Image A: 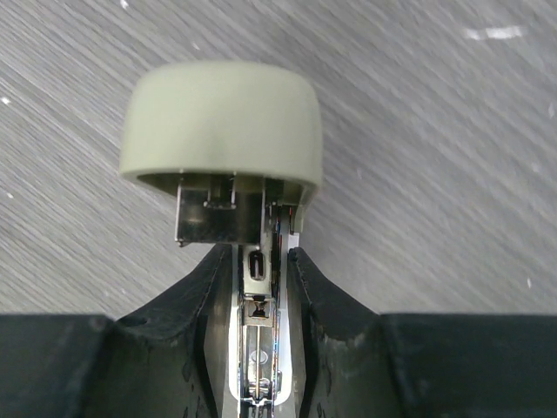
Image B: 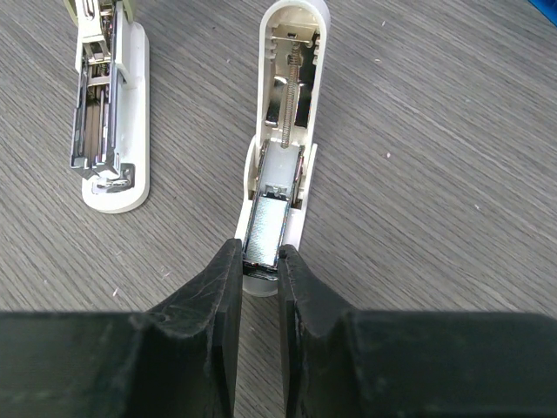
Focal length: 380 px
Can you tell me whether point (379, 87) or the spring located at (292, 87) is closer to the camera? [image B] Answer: The spring located at (292, 87) is in front.
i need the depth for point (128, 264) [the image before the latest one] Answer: That's 18.5 centimetres.
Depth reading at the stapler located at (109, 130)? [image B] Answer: The camera is 15.6 centimetres from the stapler located at (109, 130).
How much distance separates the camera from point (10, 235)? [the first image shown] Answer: Roughly 18.4 centimetres.
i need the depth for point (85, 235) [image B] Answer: About 16.9 centimetres from the camera.
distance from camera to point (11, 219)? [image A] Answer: 18.3 centimetres, roughly.
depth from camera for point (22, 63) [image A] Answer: 16.9 centimetres, roughly.
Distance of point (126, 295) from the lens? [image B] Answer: Depth: 16.0 centimetres.
